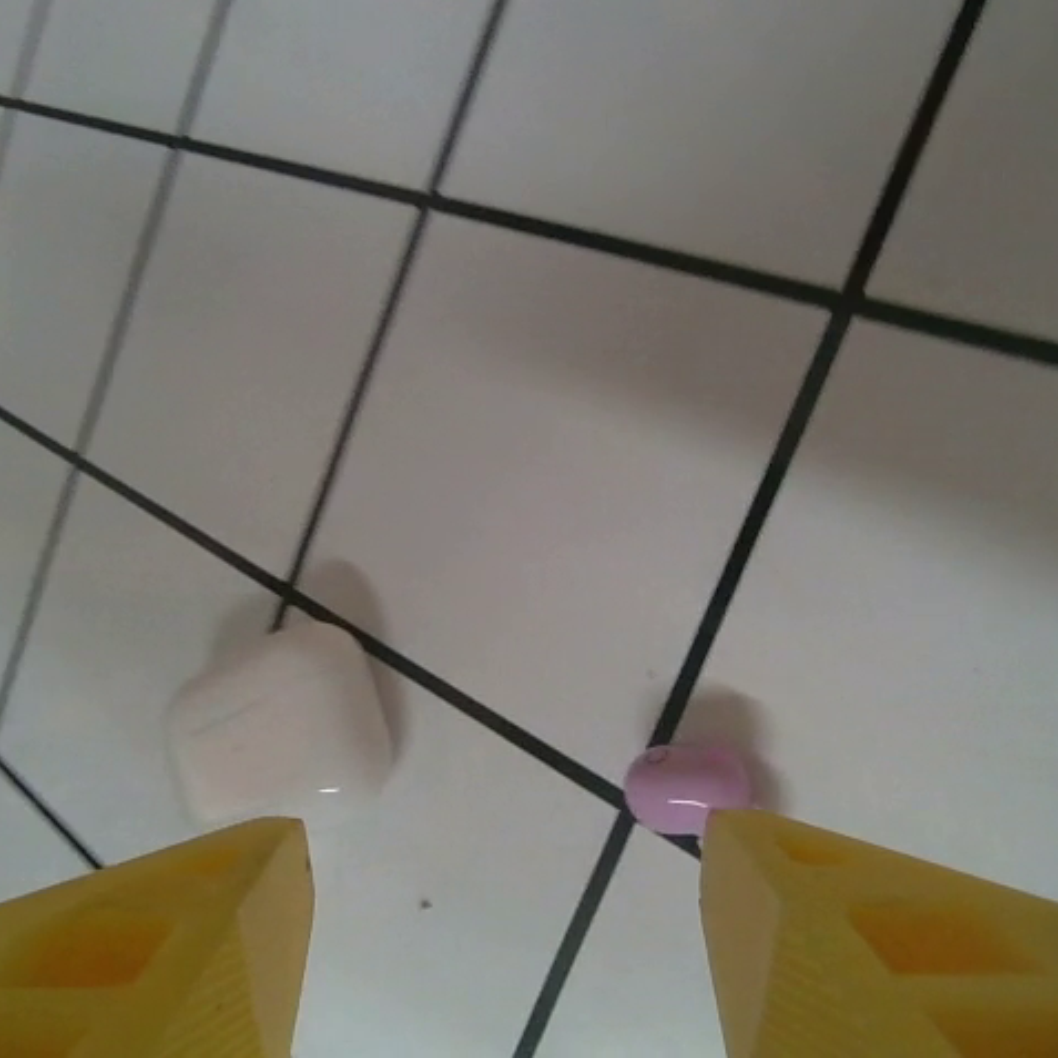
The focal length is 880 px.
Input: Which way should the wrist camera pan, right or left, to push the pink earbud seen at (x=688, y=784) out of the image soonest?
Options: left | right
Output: left
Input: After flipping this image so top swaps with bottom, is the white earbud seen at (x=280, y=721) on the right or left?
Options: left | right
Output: left
